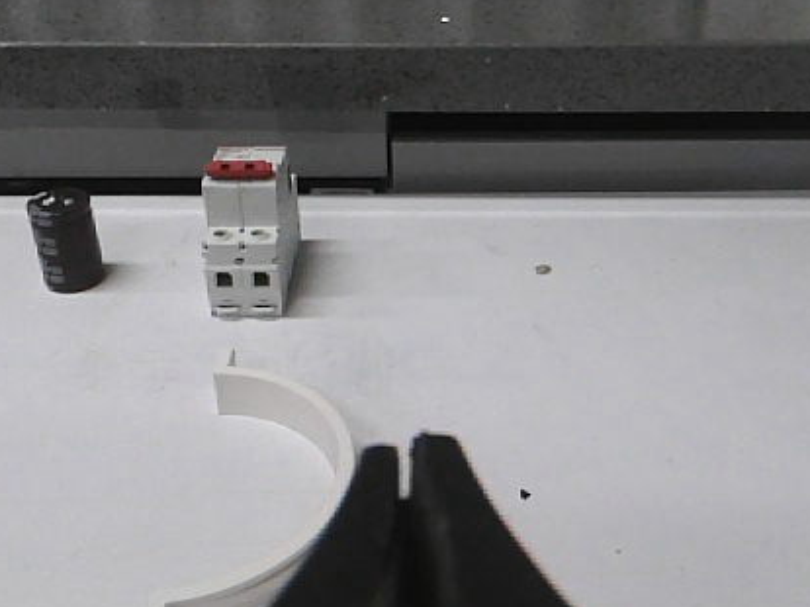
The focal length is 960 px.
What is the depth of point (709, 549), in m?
0.337
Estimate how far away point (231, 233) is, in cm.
45.5
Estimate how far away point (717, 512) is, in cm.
35.3
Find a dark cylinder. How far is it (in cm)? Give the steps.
Pixel: (59, 214)
Edges: (55, 189), (76, 290)
Apparent size = √((76 - 55)² + (290 - 189)²) = 103 px
True size ≈ 5.2 cm
Distance from the camera = focal length × true size / apparent size = 960 × 5.2 / 103 = 48.5 cm
